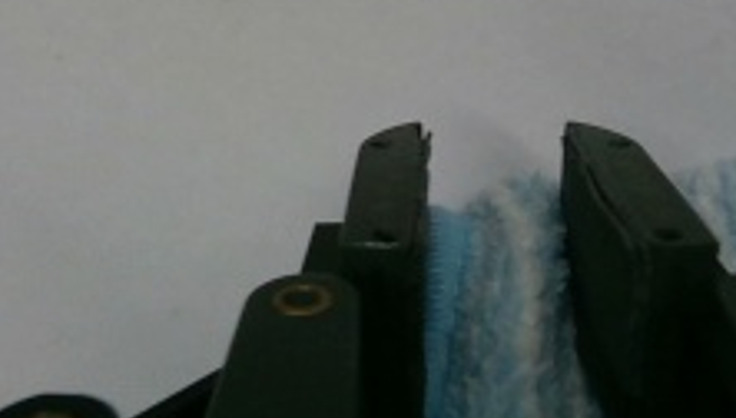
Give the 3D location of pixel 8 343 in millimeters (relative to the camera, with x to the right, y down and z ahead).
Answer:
(-58, 21, 125)

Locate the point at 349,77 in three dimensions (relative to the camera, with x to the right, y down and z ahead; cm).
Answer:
(-0.3, -2.4, 13.1)

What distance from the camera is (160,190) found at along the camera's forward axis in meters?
0.130

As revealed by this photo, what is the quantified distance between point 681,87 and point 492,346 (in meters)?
0.063

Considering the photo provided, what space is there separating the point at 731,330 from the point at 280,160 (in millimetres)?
83

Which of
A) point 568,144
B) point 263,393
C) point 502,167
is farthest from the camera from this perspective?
point 502,167

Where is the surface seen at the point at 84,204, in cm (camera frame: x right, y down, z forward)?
(-4.9, -0.1, 13.1)

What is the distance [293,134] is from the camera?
129mm

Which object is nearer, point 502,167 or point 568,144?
point 568,144

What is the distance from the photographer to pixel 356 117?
5.06 inches

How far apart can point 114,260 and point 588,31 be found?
9.2 centimetres

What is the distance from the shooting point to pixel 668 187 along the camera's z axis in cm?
7.8

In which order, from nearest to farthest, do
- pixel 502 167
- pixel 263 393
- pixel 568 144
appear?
pixel 263 393 < pixel 568 144 < pixel 502 167

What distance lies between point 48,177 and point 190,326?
4.0 centimetres

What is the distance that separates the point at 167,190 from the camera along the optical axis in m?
0.130

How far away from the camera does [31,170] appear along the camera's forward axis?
0.443 ft

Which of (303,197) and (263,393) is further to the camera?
(303,197)

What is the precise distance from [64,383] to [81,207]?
0.030 meters

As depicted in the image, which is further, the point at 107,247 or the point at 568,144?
the point at 107,247

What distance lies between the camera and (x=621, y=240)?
72 mm

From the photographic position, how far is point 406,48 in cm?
13.2

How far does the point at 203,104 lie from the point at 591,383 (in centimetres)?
8.5

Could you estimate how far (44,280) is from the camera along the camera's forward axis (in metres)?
0.128
